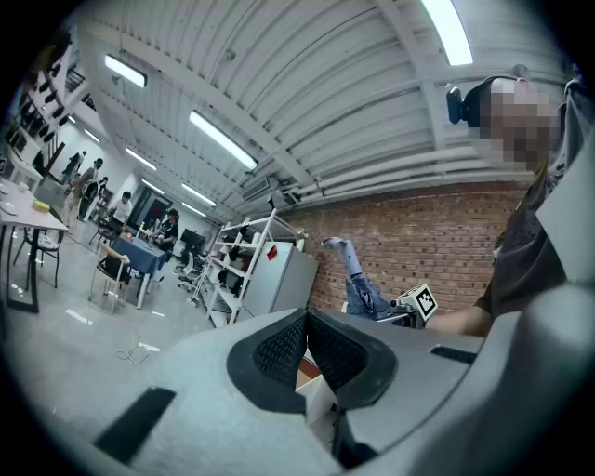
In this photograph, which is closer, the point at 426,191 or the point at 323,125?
the point at 426,191

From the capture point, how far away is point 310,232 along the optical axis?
223.1 cm

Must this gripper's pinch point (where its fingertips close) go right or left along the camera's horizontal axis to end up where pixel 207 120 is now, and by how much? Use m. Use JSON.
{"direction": "left", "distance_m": 1.223}

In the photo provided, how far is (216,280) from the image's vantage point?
2267 millimetres

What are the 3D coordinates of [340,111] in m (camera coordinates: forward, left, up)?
(1.211, -0.425, 1.414)

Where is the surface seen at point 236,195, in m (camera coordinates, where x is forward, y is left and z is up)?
(3.876, 1.956, 1.285)

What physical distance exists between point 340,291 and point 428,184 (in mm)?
1642

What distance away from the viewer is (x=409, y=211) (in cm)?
134.2

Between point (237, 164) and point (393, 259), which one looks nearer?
point (393, 259)

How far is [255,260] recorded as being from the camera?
1.690 metres

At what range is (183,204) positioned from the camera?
194.33 inches

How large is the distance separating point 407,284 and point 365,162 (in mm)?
1642

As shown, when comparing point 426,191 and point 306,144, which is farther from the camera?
point 306,144

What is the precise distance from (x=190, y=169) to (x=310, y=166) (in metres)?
3.520

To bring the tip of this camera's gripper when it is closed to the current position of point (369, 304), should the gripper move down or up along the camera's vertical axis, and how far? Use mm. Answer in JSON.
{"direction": "down", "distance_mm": 79}

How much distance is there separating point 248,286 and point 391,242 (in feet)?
5.585

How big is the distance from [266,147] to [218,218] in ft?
15.449

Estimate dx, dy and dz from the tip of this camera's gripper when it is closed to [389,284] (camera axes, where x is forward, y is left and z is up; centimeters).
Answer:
(108.4, -82.6, -39.2)

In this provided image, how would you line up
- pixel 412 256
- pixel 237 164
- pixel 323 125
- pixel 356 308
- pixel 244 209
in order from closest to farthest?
1. pixel 356 308
2. pixel 412 256
3. pixel 323 125
4. pixel 237 164
5. pixel 244 209

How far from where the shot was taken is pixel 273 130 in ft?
5.513

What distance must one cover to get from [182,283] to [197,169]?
299.4 centimetres

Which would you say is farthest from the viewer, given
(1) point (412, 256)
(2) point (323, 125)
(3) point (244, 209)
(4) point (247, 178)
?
(3) point (244, 209)

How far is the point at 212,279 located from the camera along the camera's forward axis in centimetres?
231.8

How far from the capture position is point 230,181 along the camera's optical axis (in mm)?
3221

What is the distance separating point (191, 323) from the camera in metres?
1.590

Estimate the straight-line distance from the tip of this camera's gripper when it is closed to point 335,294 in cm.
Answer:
156.6

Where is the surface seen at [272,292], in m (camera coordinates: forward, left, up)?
(1.291, 0.283, -0.519)
